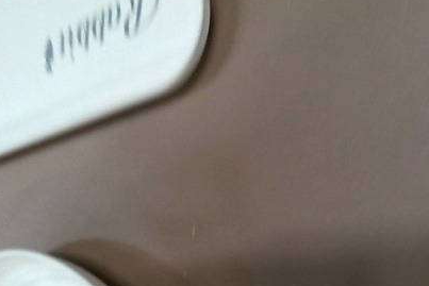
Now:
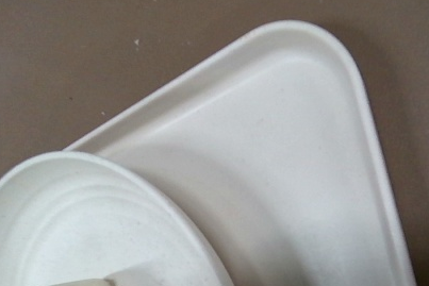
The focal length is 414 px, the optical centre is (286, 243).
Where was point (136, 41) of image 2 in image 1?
out of view
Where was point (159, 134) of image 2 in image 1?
out of view
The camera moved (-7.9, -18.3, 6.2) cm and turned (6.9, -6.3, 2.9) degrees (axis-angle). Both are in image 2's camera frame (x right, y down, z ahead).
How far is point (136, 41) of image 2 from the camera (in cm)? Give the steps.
Same point in image 1: out of view, so can't triangulate
Estimated depth ~ 19.7 cm
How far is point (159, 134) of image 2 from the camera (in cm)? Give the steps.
Same point in image 1: out of view, so can't triangulate
Estimated depth ~ 18.7 cm
